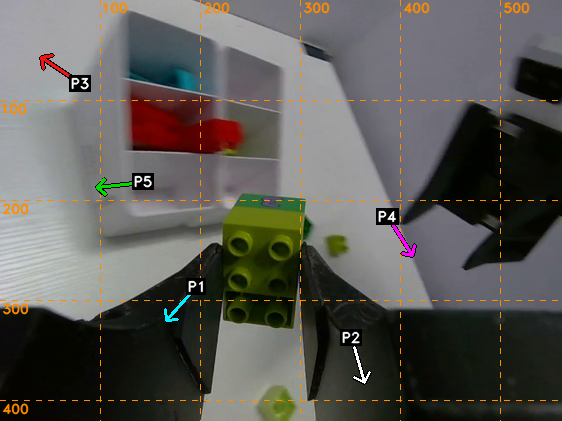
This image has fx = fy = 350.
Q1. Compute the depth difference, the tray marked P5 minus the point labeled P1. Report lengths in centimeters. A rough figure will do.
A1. 24 cm

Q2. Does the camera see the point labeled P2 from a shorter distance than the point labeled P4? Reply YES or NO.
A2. YES

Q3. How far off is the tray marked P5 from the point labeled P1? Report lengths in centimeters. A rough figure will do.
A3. 28 cm

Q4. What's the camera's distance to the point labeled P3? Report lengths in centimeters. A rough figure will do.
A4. 34 cm

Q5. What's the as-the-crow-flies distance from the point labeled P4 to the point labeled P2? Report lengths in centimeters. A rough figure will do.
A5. 90 cm

